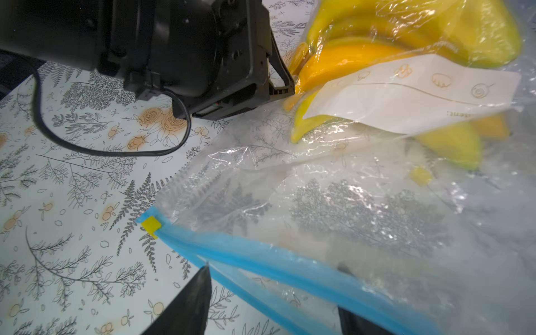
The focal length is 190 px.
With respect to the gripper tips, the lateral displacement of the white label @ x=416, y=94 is 3.9 inches right.
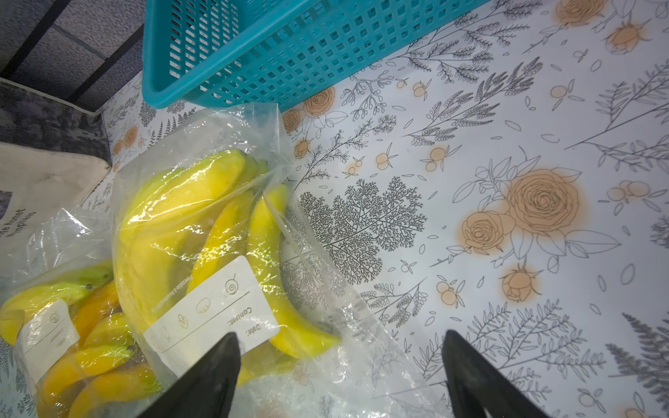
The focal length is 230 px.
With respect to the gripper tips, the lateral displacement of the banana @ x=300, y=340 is 1.2 inches left.
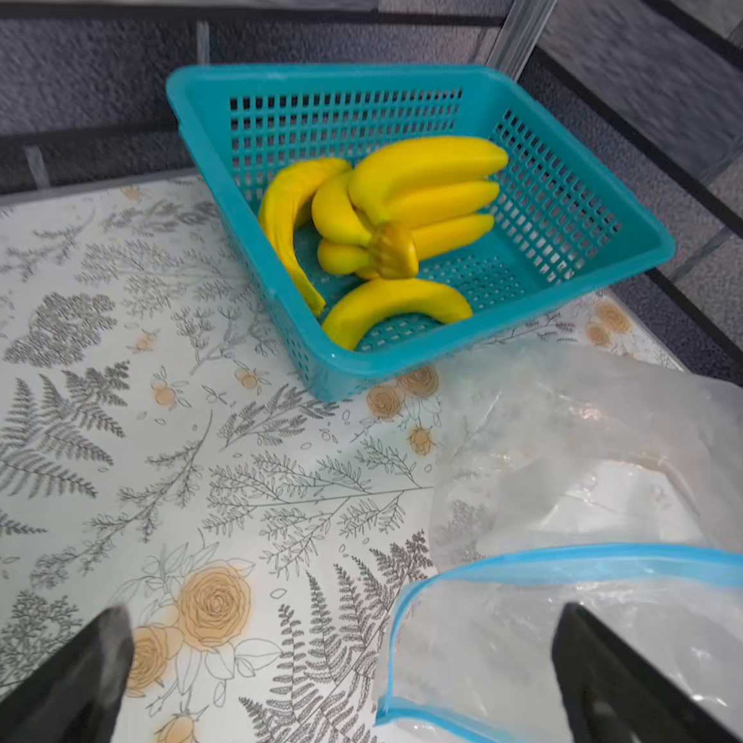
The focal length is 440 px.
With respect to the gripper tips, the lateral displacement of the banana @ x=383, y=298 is 1.5 inches right.
